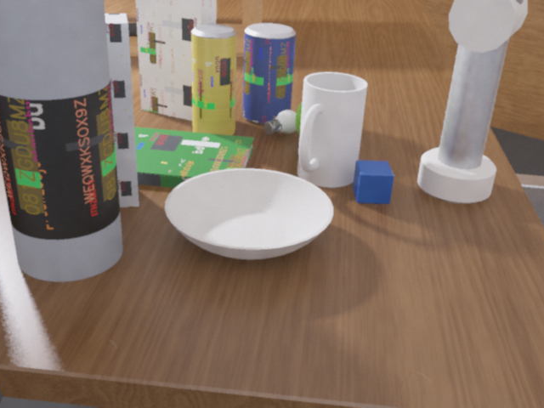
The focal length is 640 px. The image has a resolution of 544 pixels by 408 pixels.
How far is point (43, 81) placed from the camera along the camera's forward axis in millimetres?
444

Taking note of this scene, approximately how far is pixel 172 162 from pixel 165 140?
6.3 centimetres

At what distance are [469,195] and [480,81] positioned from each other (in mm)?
120

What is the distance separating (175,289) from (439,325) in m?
0.212

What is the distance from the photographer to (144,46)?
0.833 meters

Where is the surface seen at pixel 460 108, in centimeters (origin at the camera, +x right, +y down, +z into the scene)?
(19.2, -9.8, 64.5)

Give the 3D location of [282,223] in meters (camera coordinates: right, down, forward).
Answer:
(0.010, 0.019, 0.614)

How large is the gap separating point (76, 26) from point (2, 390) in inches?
10.09

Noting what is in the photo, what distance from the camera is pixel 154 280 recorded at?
20.87 inches

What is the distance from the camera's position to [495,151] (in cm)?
80.9

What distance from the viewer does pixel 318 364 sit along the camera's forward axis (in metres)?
0.450

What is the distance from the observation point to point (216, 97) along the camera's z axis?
763mm

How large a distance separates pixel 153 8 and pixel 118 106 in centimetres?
26.8

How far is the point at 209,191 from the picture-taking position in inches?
24.85

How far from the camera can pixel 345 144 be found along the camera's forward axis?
0.676 meters

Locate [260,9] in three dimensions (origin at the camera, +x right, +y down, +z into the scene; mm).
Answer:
(-20, -337, 1105)

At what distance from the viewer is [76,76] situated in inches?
17.82
